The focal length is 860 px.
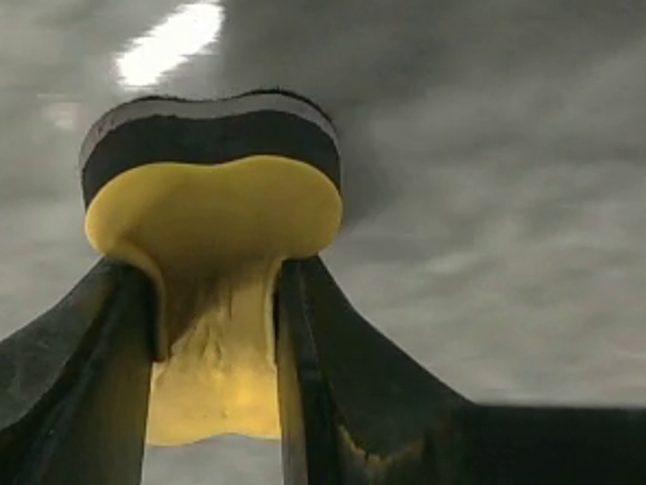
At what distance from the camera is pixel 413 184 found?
172mm

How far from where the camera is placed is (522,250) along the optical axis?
18.1 centimetres

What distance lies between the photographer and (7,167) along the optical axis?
18.6 cm

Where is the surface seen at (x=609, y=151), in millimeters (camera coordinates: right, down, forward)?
(52, -17, 159)

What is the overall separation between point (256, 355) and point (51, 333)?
0.173 feet

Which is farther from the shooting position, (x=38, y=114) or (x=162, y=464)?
(x=162, y=464)

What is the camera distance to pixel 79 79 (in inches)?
6.48

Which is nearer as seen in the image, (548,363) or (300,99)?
(300,99)

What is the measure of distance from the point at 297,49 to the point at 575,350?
97 mm

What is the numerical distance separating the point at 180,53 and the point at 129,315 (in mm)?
64

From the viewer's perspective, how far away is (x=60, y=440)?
7.4 centimetres

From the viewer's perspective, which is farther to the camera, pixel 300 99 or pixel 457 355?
pixel 457 355

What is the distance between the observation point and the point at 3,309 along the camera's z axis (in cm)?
22.5

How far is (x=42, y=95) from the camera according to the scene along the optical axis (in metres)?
0.17

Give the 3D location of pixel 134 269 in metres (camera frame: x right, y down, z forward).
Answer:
(-0.028, 0.004, 0.125)

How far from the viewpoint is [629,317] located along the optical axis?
0.624 ft

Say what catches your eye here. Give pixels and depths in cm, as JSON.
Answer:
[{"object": "yellow eraser", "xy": [212, 208], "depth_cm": 13.4}]
